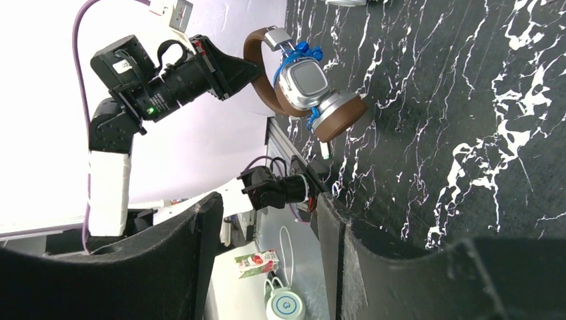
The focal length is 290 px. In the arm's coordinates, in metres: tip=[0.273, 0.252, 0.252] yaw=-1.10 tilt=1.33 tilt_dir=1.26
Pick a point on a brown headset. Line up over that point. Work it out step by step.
Brown headset: at (338, 121)
Going straight down, the gripper lands at: (552, 171)
Error right in the image ≈ -0.201 m
Error up in the image ≈ 0.043 m
Image right, in the arm's axes = (cos(yaw), sin(yaw)) = (cos(-1.10), sin(-1.10)) = (0.454, -0.891)
Image up, in the arm's axes = (-sin(yaw), cos(yaw)) = (0.891, 0.454)
Move = error right · image right + error up · image up = -0.201 · (0.454, -0.891) + 0.043 · (0.891, 0.454) = (-0.053, 0.199) m
Target = tip + move = (0.273, 0.252) + (-0.053, 0.199) = (0.220, 0.451) m
Distance to move = √((-0.053)² + 0.199²) = 0.206 m
Lined up before the move (within 0.02 m)? 0.206 ≥ 0.02, so no
